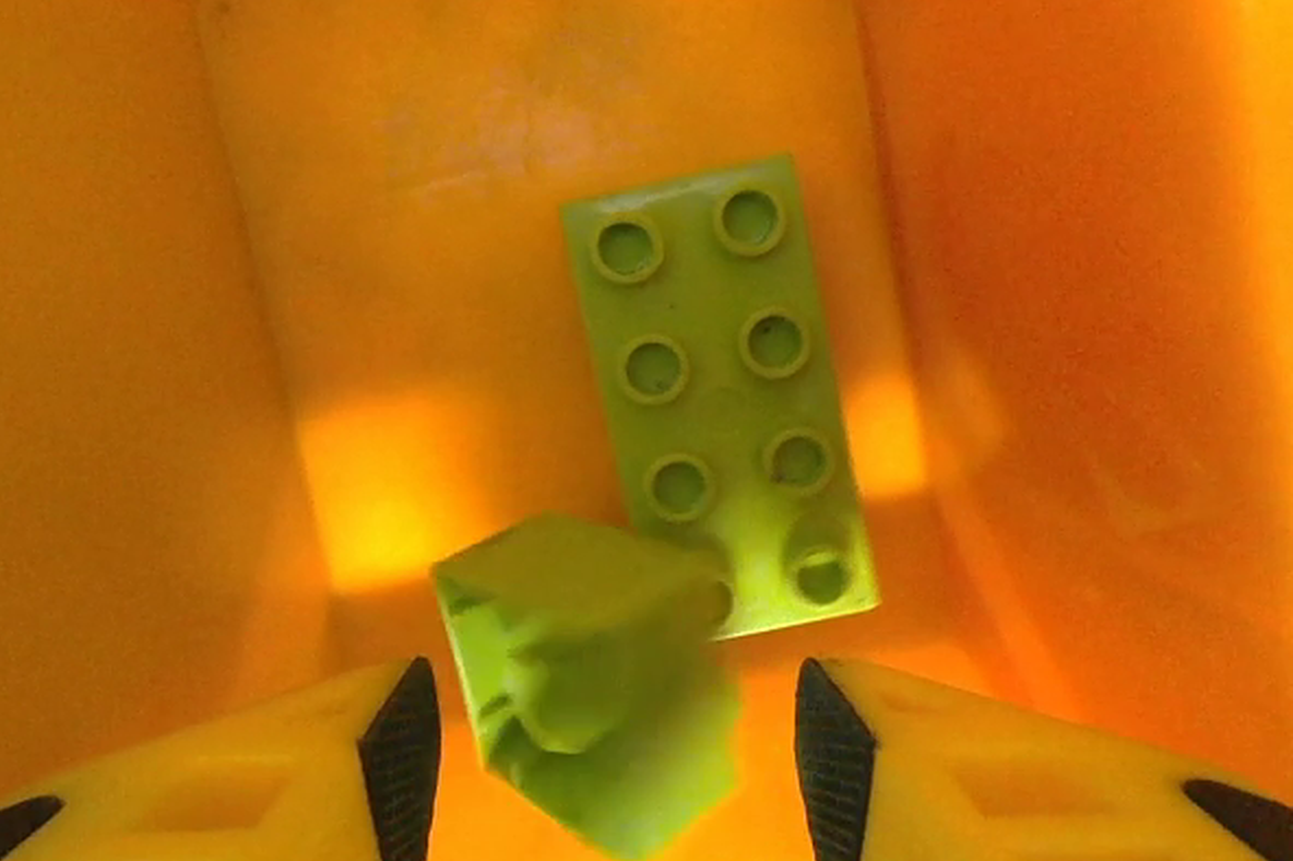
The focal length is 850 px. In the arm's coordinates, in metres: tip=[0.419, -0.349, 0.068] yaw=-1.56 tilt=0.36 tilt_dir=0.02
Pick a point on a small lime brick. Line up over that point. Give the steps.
Small lime brick: pixel (586, 682)
Where the gripper would land: (617, 695)
Offset right in the image ≈ -0.003 m
Offset up in the image ≈ 0.002 m
Image right, in the arm's axes = (cos(yaw), sin(yaw)) = (cos(-1.56), sin(-1.56)) = (0.011, -1.000)
Image up, in the arm's axes = (-sin(yaw), cos(yaw)) = (1.000, 0.011)
Move = offset right × image right + offset up × image up = -0.003 × (0.011, -1.000) + 0.002 × (1.000, 0.011) = (0.002, 0.003) m
Goal = tip + move = (0.419, -0.349) + (0.002, 0.003) = (0.421, -0.346) m
Distance to move = √(0.002² + 0.003²) = 0.004 m
Lined up before the move (within 0.02 m)? 0.004 < 0.02, so yes
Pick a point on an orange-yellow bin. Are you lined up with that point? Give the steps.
Orange-yellow bin: pixel (95, 298)
Where the gripper would land: (617, 695)
Offset right in the image ≈ -0.058 m
Offset up in the image ≈ 0.046 m
Image right, in the arm's axes = (cos(yaw), sin(yaw)) = (cos(-1.56), sin(-1.56)) = (0.011, -1.000)
Image up, in the arm's axes = (-sin(yaw), cos(yaw)) = (1.000, 0.011)
Move = offset right × image right + offset up × image up = -0.058 × (0.011, -1.000) + 0.046 × (1.000, 0.011) = (0.045, 0.059) m
Goal = tip + move = (0.419, -0.349) + (0.045, 0.059) = (0.464, -0.290) m
Distance to move = √(0.045² + 0.059²) = 0.074 m
Lined up (within 0.02 m)? 0.074 ≥ 0.02, so no
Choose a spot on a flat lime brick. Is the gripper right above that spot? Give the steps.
Flat lime brick: pixel (717, 376)
Where the gripper would land: (617, 695)
Offset right in the image ≈ 0.014 m
Offset up in the image ≈ 0.034 m
Image right, in the arm's axes = (cos(yaw), sin(yaw)) = (cos(-1.56), sin(-1.56)) = (0.011, -1.000)
Image up, in the arm's axes = (-sin(yaw), cos(yaw)) = (1.000, 0.011)
Move = offset right × image right + offset up × image up = 0.014 × (0.011, -1.000) + 0.034 × (1.000, 0.011) = (0.034, -0.014) m
Goal = tip + move = (0.419, -0.349) + (0.034, -0.014) = (0.453, -0.363) m
Distance to move = √(0.034² + (-0.014)²) = 0.037 m
Lined up (within 0.02 m)? 0.037 ≥ 0.02, so no
